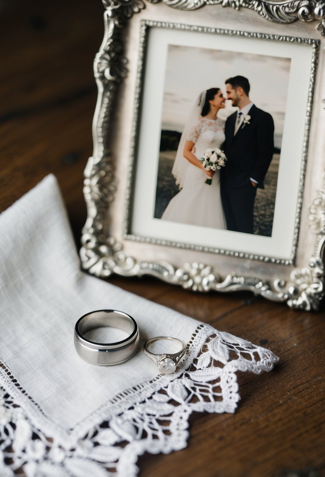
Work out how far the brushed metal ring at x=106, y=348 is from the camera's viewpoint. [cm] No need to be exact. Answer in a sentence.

The depth of the brushed metal ring at x=106, y=348 is 27 cm.

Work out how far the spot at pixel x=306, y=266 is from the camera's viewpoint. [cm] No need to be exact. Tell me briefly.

The depth of the spot at pixel x=306, y=266 is 31 cm.

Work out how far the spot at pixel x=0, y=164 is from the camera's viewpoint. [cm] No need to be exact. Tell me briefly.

The depth of the spot at pixel x=0, y=164 is 36 cm.

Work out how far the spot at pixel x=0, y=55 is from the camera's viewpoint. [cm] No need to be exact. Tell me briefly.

The depth of the spot at pixel x=0, y=55 is 40 cm.

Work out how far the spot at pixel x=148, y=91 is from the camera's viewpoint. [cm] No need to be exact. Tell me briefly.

The depth of the spot at pixel x=148, y=91 is 31 cm.

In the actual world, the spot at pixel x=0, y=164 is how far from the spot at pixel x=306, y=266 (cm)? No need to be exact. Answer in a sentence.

The Euclidean distance from the spot at pixel x=0, y=164 to the spot at pixel x=306, y=266 measures 15 cm.

